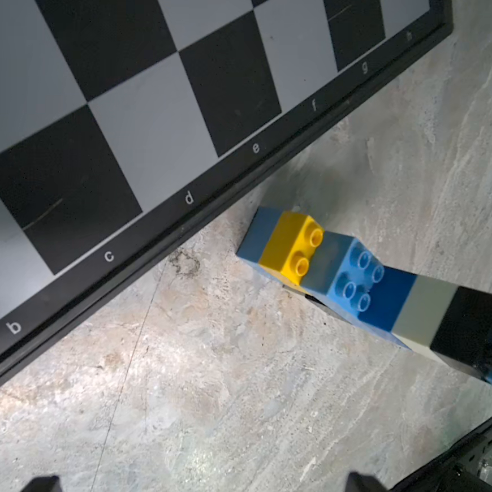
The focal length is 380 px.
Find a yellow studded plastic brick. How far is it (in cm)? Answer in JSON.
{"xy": [296, 239], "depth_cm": 20.3}
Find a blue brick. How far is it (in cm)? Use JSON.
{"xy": [390, 293], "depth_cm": 20.4}
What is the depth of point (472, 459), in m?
0.498
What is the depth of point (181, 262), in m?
0.208
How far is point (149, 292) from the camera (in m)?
0.201
